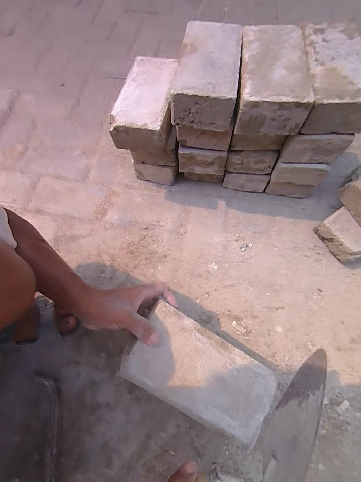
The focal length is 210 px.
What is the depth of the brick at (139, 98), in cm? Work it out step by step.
Edges: (145, 56), (137, 150)
Real span ≈ 19.6 cm
Span in pixels = √((145 - 137)² + (150 - 56)²) = 94 px
Depth = focal length · real span / span in pixels = 210 · 19.6 / 94 = 43.8 cm
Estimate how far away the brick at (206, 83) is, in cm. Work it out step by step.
Edges: (211, 21), (200, 129)
Real span ≈ 19.5 cm
Span in pixels = √((211 - 200)² + (129 - 21)²) = 109 px
Depth = focal length · real span / span in pixels = 210 · 19.5 / 109 = 37.6 cm
